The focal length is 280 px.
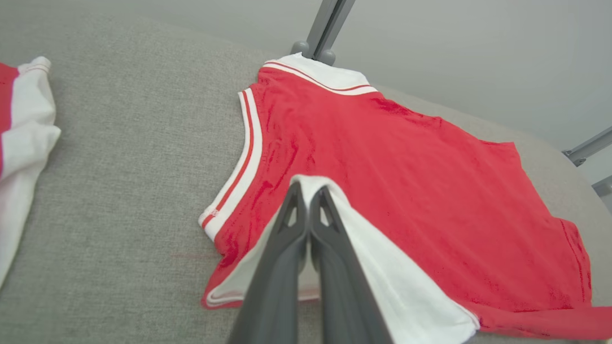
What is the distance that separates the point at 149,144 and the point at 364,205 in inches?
7.39

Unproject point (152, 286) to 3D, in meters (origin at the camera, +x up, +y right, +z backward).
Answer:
(-0.071, -0.095, -0.171)

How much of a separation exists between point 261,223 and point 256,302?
14.5cm

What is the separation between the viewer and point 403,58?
2.270ft

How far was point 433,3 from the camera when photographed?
0.582 m

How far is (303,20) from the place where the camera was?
2.012ft

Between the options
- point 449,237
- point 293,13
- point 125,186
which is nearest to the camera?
point 125,186

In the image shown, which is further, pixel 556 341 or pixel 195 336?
pixel 556 341

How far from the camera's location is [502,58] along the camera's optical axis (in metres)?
0.685

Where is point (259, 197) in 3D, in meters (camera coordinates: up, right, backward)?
(-0.021, -0.037, -0.221)

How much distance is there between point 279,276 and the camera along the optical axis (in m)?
0.067

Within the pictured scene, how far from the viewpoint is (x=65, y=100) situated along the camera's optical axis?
22.2 centimetres

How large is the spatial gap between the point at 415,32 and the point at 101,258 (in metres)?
0.717

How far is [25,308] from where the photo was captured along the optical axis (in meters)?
0.145

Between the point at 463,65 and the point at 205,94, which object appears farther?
the point at 463,65

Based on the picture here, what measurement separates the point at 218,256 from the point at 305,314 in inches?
2.81

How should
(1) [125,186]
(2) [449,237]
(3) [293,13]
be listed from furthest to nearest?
(3) [293,13]
(2) [449,237]
(1) [125,186]

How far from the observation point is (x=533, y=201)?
35.7 centimetres

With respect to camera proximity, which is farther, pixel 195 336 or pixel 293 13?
pixel 293 13

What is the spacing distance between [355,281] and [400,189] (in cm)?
22.9

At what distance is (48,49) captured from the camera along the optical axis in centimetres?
24.9

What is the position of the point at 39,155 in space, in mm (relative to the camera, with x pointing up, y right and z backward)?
(11, -169, -172)

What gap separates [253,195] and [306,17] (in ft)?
1.750
